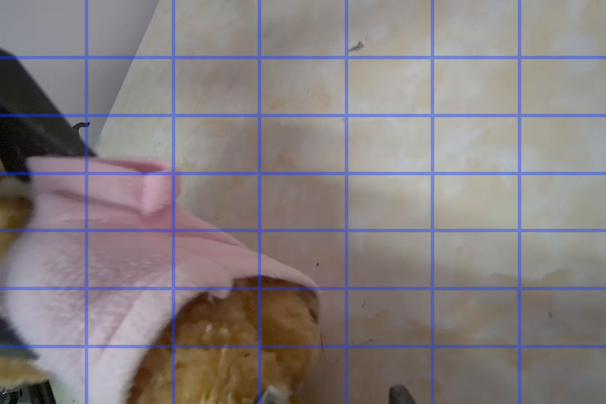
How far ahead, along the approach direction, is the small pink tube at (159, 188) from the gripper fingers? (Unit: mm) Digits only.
59
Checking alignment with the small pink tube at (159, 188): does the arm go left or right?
left
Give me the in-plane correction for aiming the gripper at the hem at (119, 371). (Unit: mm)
59 left and 14 up
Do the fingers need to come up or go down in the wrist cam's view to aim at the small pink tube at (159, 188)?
up
